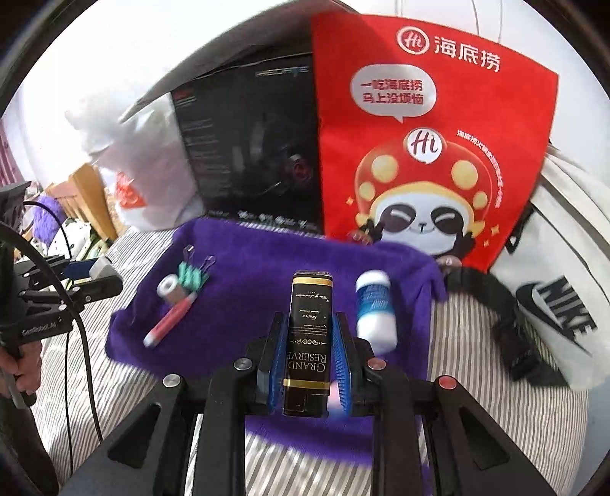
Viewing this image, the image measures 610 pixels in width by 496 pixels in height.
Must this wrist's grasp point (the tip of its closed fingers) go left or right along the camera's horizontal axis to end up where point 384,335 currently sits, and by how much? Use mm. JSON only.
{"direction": "right", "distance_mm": 63}

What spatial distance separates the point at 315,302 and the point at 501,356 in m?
0.24

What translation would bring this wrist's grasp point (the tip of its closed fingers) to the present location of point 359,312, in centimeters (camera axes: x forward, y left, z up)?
(8.4, -4.5, -1.4)

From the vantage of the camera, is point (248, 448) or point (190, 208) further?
point (190, 208)

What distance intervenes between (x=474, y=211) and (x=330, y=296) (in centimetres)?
18.7

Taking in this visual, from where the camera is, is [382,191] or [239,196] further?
[239,196]

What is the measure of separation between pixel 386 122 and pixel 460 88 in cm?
7.9

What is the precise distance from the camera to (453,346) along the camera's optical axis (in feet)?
0.67

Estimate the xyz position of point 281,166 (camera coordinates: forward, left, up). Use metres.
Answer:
(0.264, 0.034, 0.111)

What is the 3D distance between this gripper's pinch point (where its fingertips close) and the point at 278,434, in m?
0.12

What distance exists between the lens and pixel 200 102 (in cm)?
21.9

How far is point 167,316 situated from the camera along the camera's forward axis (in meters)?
0.24

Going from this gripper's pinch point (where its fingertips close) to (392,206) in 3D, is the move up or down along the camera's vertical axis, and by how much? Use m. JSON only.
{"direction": "up", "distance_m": 0.091}

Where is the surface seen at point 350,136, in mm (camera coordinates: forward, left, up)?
(197, -38, 116)

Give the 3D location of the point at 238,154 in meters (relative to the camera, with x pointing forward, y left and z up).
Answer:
(0.268, 0.092, 0.133)

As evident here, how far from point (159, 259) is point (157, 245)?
0.11 meters

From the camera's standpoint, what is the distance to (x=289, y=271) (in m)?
0.28

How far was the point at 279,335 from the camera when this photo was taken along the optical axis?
0.322 ft

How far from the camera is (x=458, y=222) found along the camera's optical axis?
212mm

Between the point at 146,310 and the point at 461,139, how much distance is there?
0.39 metres

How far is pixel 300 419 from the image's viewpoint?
171 mm

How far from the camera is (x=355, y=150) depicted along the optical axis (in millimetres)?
206

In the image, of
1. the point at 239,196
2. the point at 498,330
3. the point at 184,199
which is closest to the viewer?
the point at 498,330

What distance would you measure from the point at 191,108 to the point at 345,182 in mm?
222

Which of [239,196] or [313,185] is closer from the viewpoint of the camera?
[313,185]

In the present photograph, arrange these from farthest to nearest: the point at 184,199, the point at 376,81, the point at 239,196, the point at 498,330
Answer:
1. the point at 184,199
2. the point at 239,196
3. the point at 498,330
4. the point at 376,81

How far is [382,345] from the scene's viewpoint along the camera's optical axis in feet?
0.63
